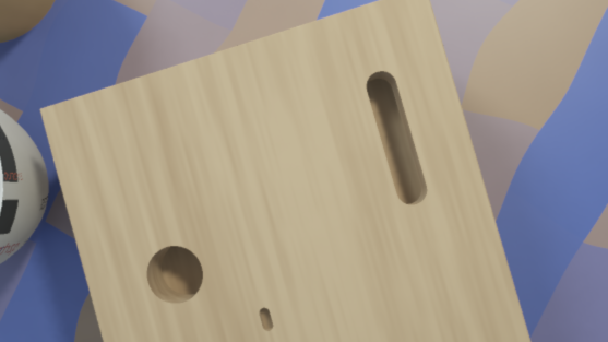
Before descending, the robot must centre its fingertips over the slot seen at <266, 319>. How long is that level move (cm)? 2.5
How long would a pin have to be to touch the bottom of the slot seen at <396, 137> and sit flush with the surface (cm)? 1.5
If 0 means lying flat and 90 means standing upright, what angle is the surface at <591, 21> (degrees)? 0
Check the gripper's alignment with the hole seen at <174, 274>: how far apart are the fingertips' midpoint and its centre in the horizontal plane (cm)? 6.1
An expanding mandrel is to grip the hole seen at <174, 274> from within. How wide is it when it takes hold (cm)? 2.3
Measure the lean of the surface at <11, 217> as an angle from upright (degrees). 2
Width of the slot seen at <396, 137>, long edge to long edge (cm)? 1.1
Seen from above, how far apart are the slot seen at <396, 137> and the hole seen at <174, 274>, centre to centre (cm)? 10.1
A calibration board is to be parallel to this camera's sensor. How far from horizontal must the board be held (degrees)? 3
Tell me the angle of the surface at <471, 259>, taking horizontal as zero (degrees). 0
